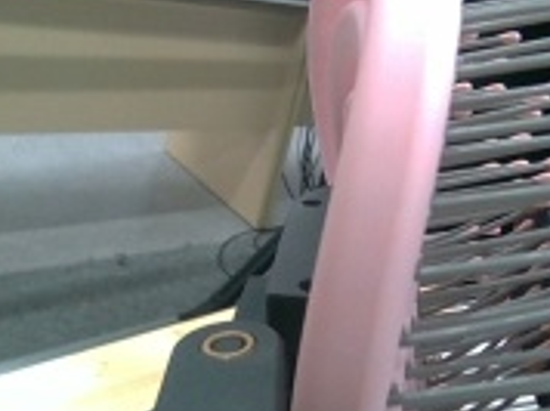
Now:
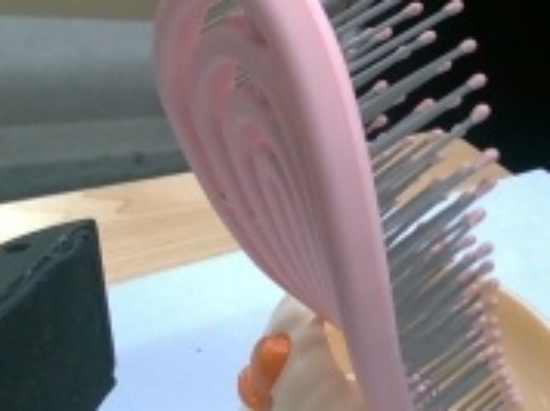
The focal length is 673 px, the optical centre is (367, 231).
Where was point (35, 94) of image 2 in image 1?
[22, 200]
